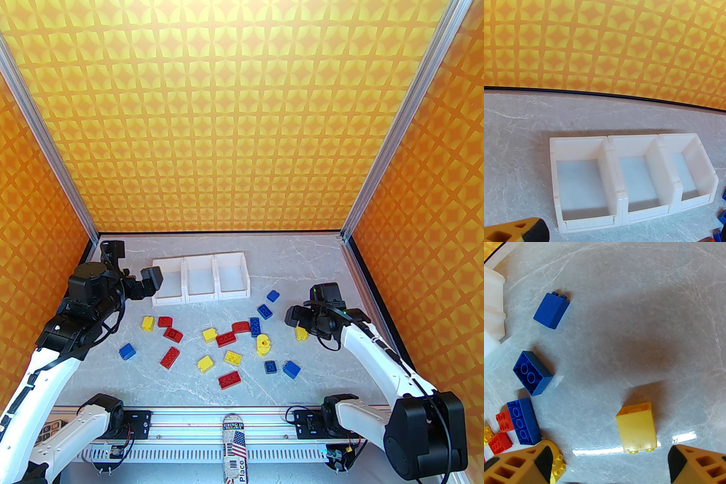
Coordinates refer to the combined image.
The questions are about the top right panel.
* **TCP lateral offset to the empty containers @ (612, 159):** Left by 1.7 cm
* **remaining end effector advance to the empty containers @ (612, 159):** 26.5 cm
